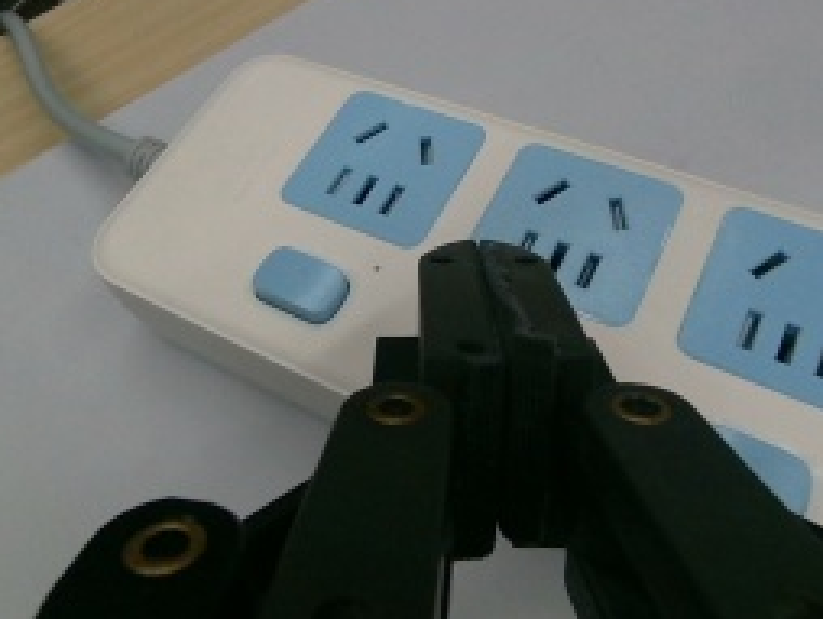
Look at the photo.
depth of the power strip at (228, 254)
=> 142 mm.
How wide is the blue switch button at (299, 286), so I know how far to open the claw?
=> The blue switch button at (299, 286): about 12 mm.
need distance the blue switch button at (299, 286) to the power strip at (228, 254)
=> Roughly 20 mm in a straight line.
